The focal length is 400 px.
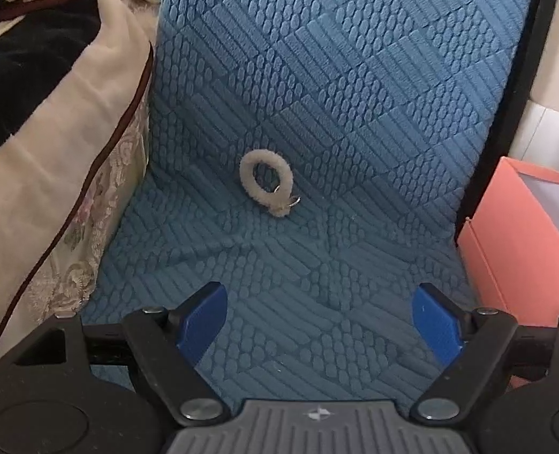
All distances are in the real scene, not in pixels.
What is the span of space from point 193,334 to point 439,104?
1.162ft

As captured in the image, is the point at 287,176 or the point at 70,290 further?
the point at 287,176

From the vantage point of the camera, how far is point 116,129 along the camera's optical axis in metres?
0.313

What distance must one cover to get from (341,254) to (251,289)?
0.102 metres

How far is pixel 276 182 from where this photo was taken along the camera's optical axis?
43.4cm

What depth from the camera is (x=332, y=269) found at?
0.374m

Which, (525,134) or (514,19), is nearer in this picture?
(514,19)

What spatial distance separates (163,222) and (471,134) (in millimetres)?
326

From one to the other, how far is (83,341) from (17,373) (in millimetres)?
20

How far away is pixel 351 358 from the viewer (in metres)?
0.299

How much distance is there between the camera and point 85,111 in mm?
266

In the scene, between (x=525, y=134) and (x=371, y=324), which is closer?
(x=371, y=324)

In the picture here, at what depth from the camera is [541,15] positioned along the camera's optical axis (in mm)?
300

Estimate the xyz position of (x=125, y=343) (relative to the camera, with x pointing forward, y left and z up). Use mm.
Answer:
(92, 39, -29)

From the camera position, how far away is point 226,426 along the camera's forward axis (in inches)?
2.37

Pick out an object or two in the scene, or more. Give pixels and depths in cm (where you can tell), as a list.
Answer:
- blue quilted chair seat [311, 277]: 36.1 cm
- white fuzzy hair tie [265, 187]

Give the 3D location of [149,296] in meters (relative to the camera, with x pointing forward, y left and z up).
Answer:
(0.312, 0.106, -0.057)

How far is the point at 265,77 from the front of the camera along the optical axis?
1.213 feet
